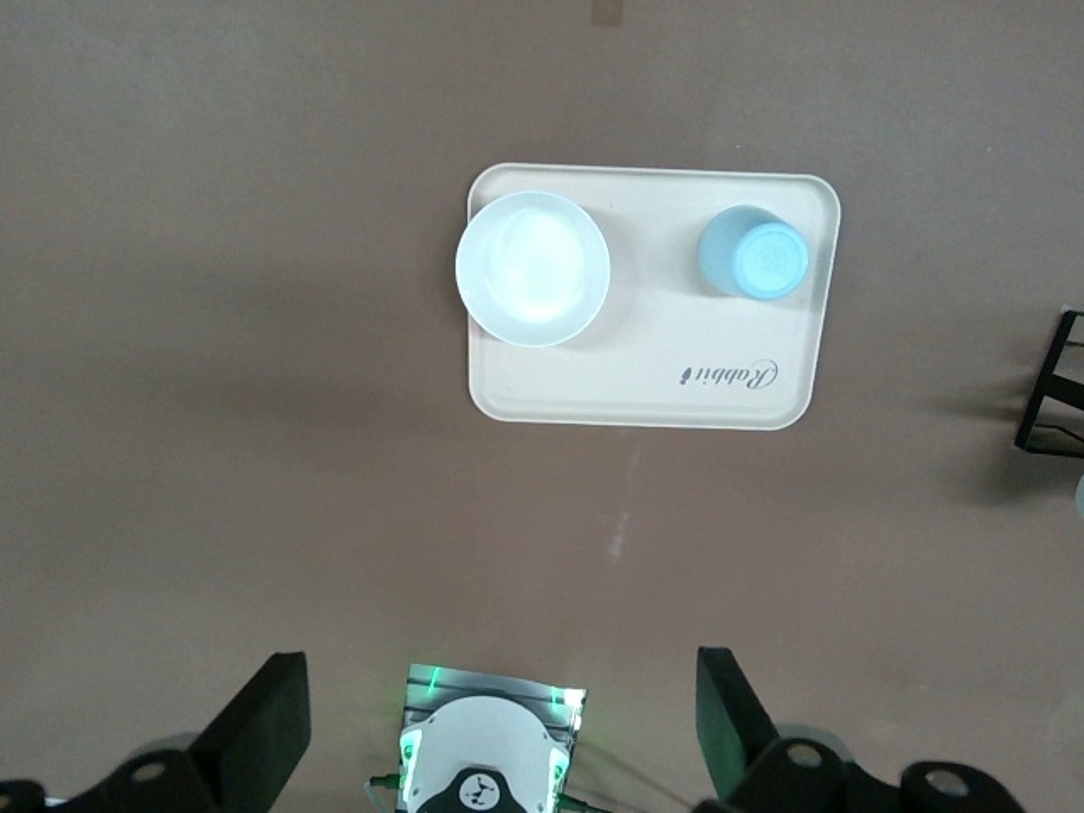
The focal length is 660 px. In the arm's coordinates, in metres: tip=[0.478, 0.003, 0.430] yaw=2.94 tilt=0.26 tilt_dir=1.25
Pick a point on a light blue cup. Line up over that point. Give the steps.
Light blue cup: at (754, 254)
Where the gripper would land: (548, 319)
Gap right in the picture ≈ 0.151 m
Gap up in the picture ≈ 0.057 m
Picture right, in the arm's axes = (cos(yaw), sin(yaw)) = (cos(2.94), sin(2.94)) = (-0.980, 0.200)
Picture up, in the arm's axes = (-sin(yaw), cos(yaw)) = (-0.200, -0.980)
Move = gap right × picture right + gap up × picture up = 0.151 × (-0.980, 0.200) + 0.057 × (-0.200, -0.980) = (-0.159, -0.026) m
New position = tip + move = (0.478, 0.003) + (-0.159, -0.026) = (0.319, -0.023) m
Distance to move = √((-0.159)² + (-0.026)²) = 0.161 m
Lined up before the move (within 0.02 m)? 0.161 ≥ 0.02, so no
